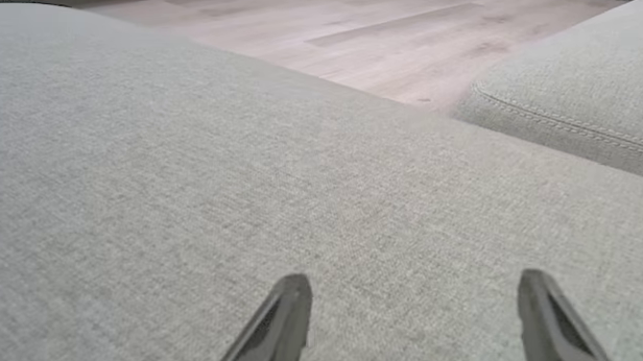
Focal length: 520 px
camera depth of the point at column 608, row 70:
42.8 cm
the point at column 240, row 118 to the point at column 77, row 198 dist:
8.5 cm
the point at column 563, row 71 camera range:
43.7 cm
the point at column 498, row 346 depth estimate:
11.3 cm
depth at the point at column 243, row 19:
202.8 cm
